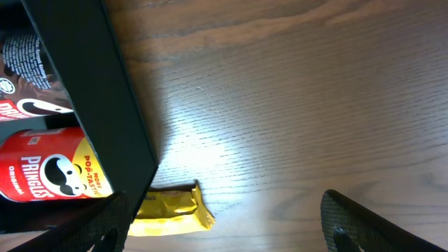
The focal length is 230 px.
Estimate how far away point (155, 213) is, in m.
0.257
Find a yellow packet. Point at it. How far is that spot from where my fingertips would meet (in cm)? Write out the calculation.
Where the fingertips would meet: at (221, 208), depth: about 9.5 cm
Yellow packet: at (173, 213), depth: about 25.4 cm
Forward = object depth - fingertip depth = 25.4 - 9.5 = 15.9 cm
Right of the fingertips: about -5.4 cm
Down from the fingertips: about 6.5 cm
Straight-line distance = sqrt(forward^2 + right^2 + down^2) = sqrt(15.9^2 + (-5.4)^2 + 6.5^2) = 18.0 cm
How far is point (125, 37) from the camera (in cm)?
19.9
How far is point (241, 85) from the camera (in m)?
0.215
